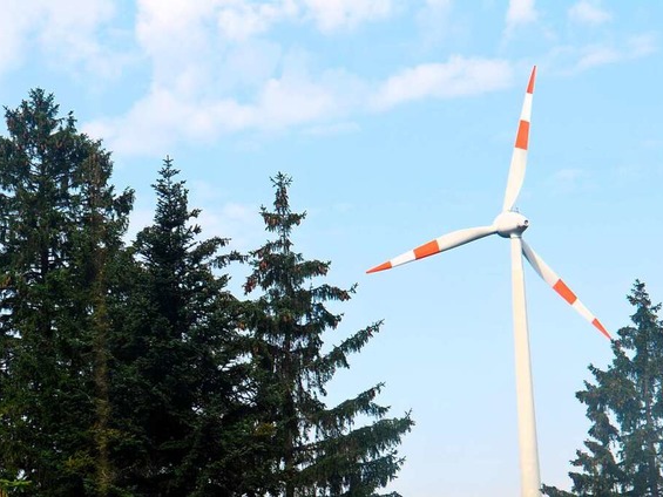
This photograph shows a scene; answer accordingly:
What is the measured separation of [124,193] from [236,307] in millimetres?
11919

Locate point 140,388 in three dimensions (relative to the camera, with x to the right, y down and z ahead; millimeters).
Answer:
(-5434, 3984, 28395)

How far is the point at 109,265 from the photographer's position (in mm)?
33424

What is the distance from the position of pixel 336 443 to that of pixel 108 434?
401 inches

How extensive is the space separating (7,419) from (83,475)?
644 centimetres

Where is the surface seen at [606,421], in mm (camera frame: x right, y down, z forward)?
(15362, 9684, 55746)

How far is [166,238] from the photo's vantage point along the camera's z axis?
99.7 feet

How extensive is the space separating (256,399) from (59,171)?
669 inches

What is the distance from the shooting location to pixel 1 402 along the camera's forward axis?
31.4m

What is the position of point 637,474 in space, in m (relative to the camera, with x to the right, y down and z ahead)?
(16.36, 12.07, 53.21)

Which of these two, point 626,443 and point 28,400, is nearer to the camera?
point 28,400

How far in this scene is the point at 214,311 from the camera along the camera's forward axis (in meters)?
30.2

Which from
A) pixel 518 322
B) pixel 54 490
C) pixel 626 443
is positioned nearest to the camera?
pixel 54 490

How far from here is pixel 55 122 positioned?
1707 inches

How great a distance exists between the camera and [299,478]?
33.2 metres

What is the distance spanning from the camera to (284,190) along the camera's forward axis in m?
39.4

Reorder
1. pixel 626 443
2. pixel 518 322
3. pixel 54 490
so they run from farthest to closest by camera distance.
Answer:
pixel 626 443 → pixel 518 322 → pixel 54 490

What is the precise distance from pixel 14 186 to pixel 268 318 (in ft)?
44.3

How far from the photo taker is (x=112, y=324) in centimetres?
3092

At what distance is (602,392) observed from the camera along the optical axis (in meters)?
55.6

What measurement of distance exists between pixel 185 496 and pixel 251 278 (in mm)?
11636

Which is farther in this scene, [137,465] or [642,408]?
[642,408]

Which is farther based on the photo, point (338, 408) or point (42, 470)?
point (338, 408)
